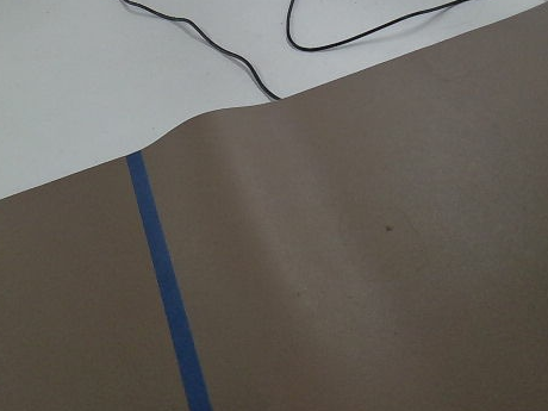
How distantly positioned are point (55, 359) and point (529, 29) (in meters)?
0.35

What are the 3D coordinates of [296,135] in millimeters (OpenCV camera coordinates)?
(14, -44, 341)

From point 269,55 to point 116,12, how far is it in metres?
0.20

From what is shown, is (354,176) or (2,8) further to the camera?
(2,8)

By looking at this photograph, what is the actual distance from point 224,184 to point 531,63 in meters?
0.21

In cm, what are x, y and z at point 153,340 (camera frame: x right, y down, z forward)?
(-6.0, 6.7, 27.9)

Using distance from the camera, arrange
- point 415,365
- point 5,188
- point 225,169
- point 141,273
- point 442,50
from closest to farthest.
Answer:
1. point 415,365
2. point 141,273
3. point 225,169
4. point 442,50
5. point 5,188

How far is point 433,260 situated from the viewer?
28.3cm

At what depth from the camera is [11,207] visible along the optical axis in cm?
34.0

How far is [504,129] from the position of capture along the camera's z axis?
1.057ft

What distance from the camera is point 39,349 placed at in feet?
0.94

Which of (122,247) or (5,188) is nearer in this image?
(122,247)

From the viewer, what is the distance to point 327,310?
275 mm

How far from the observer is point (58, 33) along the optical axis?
61.0 centimetres

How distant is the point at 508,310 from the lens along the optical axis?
263 mm

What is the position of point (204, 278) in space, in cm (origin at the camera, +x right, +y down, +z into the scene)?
(-3.7, 3.8, 29.4)

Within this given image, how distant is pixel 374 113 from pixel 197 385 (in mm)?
190

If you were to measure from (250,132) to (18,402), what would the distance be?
7.60 inches

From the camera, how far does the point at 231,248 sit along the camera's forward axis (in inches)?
11.89

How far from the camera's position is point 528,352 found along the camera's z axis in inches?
9.90

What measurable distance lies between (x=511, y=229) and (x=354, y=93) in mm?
130

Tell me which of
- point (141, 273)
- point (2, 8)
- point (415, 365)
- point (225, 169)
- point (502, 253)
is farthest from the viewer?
point (2, 8)

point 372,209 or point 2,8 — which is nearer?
point 372,209
